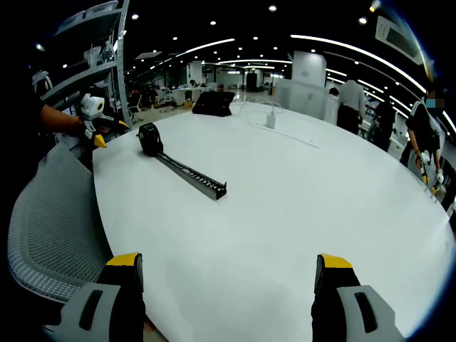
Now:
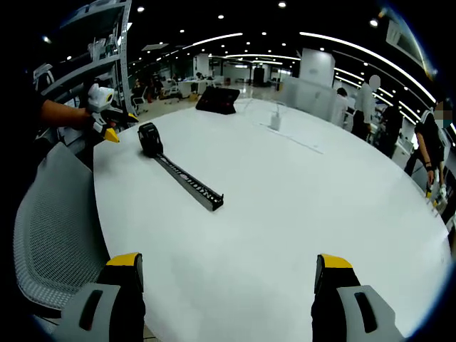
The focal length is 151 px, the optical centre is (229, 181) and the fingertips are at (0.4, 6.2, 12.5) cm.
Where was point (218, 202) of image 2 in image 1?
[221, 191]
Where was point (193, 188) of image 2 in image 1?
[195, 180]
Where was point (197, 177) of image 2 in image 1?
[199, 170]
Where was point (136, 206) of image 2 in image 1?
[138, 200]
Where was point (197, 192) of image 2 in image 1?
[200, 183]
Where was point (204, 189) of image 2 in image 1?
[207, 180]
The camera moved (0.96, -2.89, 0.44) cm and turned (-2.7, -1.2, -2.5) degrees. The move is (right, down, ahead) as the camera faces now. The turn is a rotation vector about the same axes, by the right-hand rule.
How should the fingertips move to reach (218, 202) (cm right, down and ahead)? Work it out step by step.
Match in image 1: (221, 191)
Lens distortion: small
Without the rotation = (221, 191) rotated by (2.7, 1.2, 2.5) degrees = (224, 184)
Disparity in y = 184 - 202 = -18 px
Pixels from centre = 184 - 181 = 3 px
Depth = (focal length · move down - pixels from centre · move ahead) / disparity = (151 · (-2.89) - 3 · 0.44) / (-18) = (-436.39 - 1.32) / (-18) = -437.71 / (-18) = 24.3 cm
Right of the camera = (x - centre x) · depth / focal length = (218 - 229) · 24.3 / 151 = -1.8 cm
Down from the camera = (y - centre y) · depth / focal length = (202 - 181) · 24.3 / 151 = 3.4 cm
From the fingertips = (right, down, depth) - fingertips = (-1.8, 3.4, 24.3) - (0.4, 6.2, 12.5) = (-2.2, -2.8, 11.8) cm
Is that point where the fingertips would close? no
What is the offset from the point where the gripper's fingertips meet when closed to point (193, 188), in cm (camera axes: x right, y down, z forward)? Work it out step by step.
Match in image 1: (195, 180)
Lens distortion: small
Without the rotation = (195, 180) rotated by (2.7, 1.2, 2.5) degrees = (198, 171)
Disparity in y = 171 - 188 = -17 px
Pixels from centre = 171 - 181 = -10 px
Depth = (focal length · move down - pixels from centre · move ahead) / disparity = (151 · (-2.89) - (-10) · 0.44) / (-17) = (-436.39 - (-4.4)) / (-17) = -431.99 / (-17) = 25.4 cm
Right of the camera = (x - centre x) · depth / focal length = (193 - 229) · 25.4 / 151 = -6.1 cm
Down from the camera = (y - centre y) · depth / focal length = (188 - 181) · 25.4 / 151 = 1.2 cm
From the fingertips = (right, down, depth) - fingertips = (-6.1, 1.2, 25.4) - (0.4, 6.2, 12.5) = (-6.5, -5.0, 12.9) cm
Is that point where the fingertips would close? no
